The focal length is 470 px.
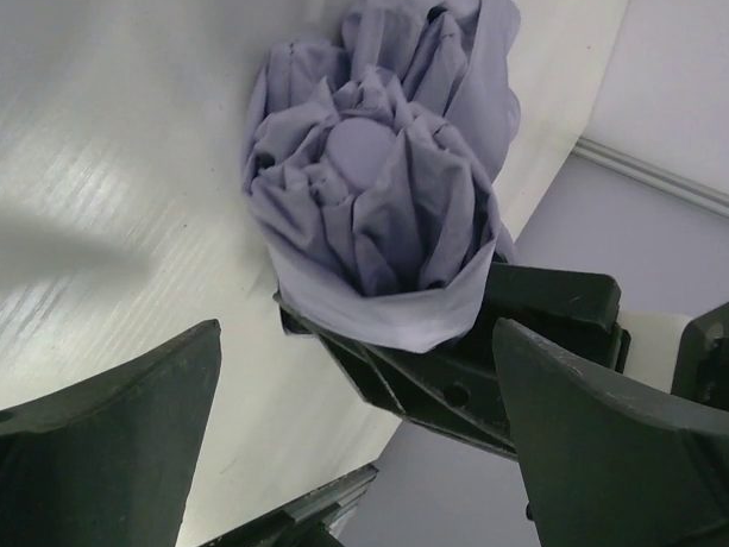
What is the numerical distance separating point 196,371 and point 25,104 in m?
0.073

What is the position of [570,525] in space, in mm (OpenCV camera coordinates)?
(43, 52, 95)

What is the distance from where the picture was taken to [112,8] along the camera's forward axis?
0.320 ft

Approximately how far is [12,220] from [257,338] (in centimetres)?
13.3

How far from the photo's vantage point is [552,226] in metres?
0.887

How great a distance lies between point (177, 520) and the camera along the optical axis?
4.47 inches

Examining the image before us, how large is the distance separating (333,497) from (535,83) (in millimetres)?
551

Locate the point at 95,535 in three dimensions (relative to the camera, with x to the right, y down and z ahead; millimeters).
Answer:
(-47, 46, 79)

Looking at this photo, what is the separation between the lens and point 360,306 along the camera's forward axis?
13.6cm

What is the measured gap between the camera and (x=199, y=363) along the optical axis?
0.128m

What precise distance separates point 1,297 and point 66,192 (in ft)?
0.099

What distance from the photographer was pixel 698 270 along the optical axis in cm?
80.3

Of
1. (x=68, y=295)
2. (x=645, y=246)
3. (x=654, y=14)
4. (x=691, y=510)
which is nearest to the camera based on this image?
(x=691, y=510)

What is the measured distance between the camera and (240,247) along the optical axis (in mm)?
179

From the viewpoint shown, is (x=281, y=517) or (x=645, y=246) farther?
(x=645, y=246)

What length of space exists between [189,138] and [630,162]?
3.019 feet

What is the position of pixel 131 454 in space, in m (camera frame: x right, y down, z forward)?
(-0.046, 0.036, 0.090)

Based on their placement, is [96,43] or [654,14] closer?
[96,43]

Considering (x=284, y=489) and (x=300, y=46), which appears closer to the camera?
(x=300, y=46)

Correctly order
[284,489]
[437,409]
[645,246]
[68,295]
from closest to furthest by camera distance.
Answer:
[68,295] → [437,409] → [284,489] → [645,246]

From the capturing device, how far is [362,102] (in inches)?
5.59

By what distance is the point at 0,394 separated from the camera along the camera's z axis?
123 millimetres

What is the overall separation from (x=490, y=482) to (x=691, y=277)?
502 mm
